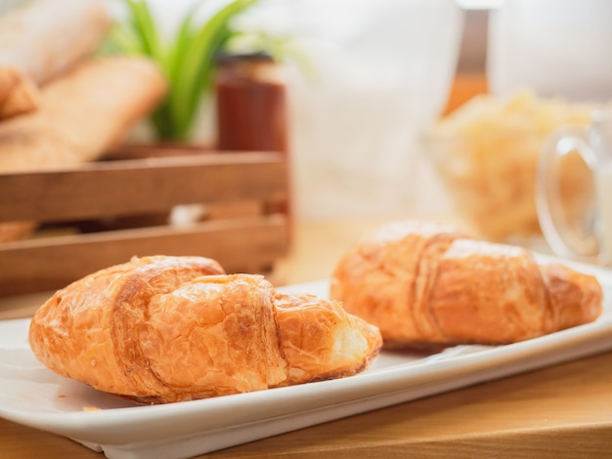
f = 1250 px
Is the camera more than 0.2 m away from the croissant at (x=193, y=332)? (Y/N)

Y

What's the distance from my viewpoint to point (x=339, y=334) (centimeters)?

45.5 cm

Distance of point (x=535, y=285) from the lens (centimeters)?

53.5 cm

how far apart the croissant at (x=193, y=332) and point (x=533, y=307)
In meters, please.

0.161 m

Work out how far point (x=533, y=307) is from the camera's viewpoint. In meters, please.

0.527 m

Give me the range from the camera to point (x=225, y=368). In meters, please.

0.439 m

